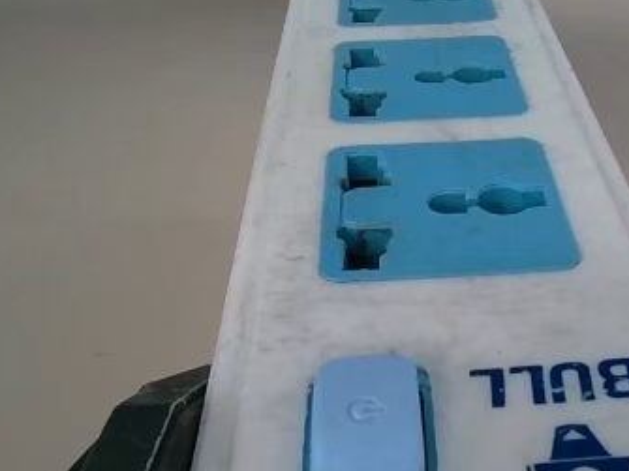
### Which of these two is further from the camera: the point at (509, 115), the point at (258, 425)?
the point at (509, 115)

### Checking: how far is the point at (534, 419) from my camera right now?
69 mm

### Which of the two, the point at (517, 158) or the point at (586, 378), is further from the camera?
the point at (517, 158)

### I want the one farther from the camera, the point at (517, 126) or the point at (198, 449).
the point at (517, 126)

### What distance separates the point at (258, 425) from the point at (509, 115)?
72 mm

